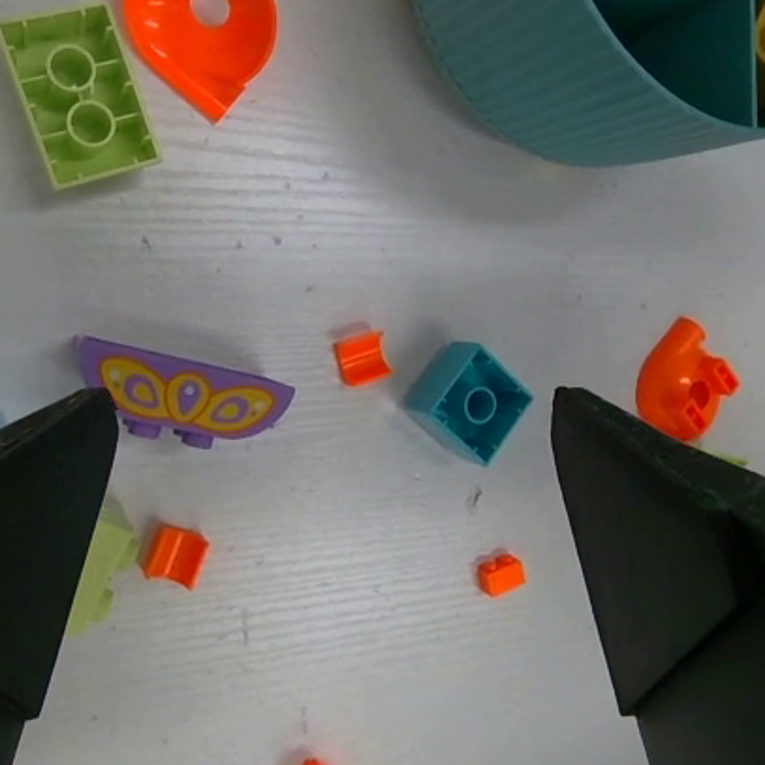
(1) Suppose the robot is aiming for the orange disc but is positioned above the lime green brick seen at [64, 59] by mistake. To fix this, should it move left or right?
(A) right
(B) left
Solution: (A)
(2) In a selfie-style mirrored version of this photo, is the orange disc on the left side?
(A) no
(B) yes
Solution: (A)
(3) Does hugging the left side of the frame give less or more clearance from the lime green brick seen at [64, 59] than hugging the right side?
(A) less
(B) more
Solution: (A)
